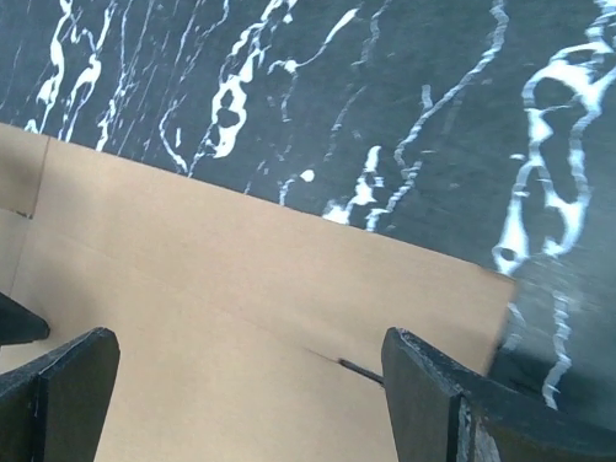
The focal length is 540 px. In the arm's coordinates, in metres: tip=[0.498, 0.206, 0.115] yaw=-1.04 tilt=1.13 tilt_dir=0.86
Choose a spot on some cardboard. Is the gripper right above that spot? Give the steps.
Cardboard: at (241, 290)
Where the gripper would land: (378, 344)
Gap right in the image ≈ -0.070 m
Gap up in the image ≈ 0.028 m
Image right, in the arm's axes = (cos(yaw), sin(yaw)) = (cos(-1.04), sin(-1.04)) = (0.506, -0.862)
Image up, in the arm's axes = (-sin(yaw), cos(yaw)) = (0.862, 0.506)
Move = gap right × image right + gap up × image up = -0.070 × (0.506, -0.862) + 0.028 × (0.862, 0.506) = (-0.011, 0.075) m
Goal = tip + move = (0.498, 0.206) + (-0.011, 0.075) = (0.487, 0.281) m
Length of the move = √((-0.011)² + 0.075²) = 0.076 m
Lined up (within 0.02 m)? 0.076 ≥ 0.02, so no
